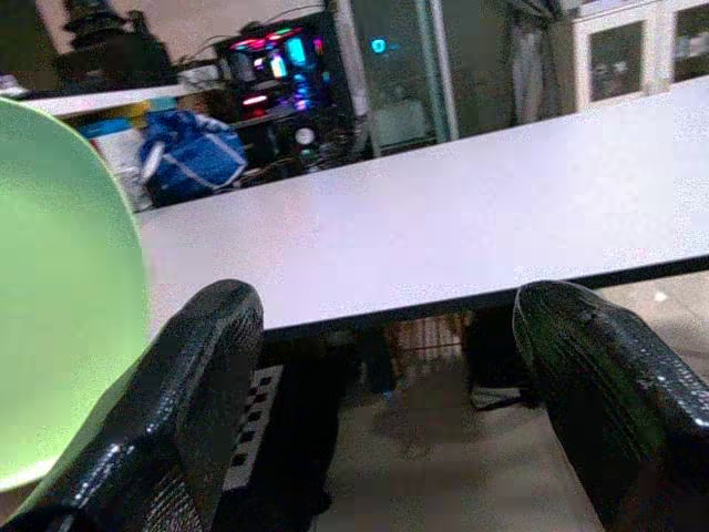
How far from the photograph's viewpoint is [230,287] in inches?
3.64

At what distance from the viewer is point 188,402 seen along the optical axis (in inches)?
2.44

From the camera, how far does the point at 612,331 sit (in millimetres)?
71

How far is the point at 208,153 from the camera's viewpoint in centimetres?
117.1

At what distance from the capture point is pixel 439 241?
48.5 centimetres

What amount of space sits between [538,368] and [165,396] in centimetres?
7.1

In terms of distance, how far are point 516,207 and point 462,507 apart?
2.219ft

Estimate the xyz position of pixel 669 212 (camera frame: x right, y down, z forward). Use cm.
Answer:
(29.1, -4.4, 41.0)

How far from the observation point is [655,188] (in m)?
0.47

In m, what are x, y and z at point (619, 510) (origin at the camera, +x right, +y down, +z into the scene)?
(0.040, 0.038, 0.067)

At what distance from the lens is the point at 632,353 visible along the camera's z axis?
0.07 metres

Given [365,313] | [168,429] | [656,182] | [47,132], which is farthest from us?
[656,182]

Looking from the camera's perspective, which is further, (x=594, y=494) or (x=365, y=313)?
(x=365, y=313)

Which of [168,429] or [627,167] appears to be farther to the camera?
[627,167]

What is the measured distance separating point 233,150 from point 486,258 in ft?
3.08

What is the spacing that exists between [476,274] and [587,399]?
1.092 feet

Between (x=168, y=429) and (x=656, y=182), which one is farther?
(x=656, y=182)

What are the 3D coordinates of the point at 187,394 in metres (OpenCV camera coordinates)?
(-0.023, 0.019, 0.062)

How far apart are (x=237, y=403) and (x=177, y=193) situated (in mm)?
1201

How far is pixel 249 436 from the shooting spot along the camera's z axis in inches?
36.88

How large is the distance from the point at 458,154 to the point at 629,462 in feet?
2.62

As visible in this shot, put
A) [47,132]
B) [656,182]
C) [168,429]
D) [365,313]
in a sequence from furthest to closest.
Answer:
[656,182] → [365,313] → [47,132] → [168,429]

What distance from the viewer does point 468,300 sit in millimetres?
371
